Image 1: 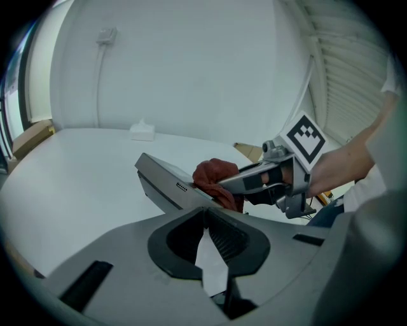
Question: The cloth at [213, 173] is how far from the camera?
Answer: 0.159 meters

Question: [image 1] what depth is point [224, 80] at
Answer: 0.477 meters

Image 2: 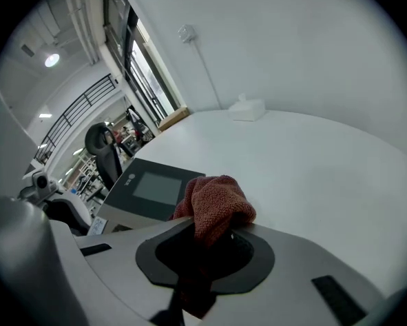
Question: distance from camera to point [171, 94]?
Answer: 1.431 meters

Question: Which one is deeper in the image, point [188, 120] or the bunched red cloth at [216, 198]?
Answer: point [188, 120]

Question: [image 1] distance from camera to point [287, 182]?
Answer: 0.111 meters

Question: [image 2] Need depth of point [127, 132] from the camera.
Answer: 3.175 meters

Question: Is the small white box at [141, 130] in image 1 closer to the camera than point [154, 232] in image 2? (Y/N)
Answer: N

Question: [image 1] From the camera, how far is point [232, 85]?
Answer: 0.508 meters

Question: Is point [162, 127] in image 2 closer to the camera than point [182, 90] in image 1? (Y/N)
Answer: N

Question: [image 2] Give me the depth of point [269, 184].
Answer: 0.145 meters

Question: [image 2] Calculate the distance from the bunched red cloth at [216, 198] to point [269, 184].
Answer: 0.109 meters

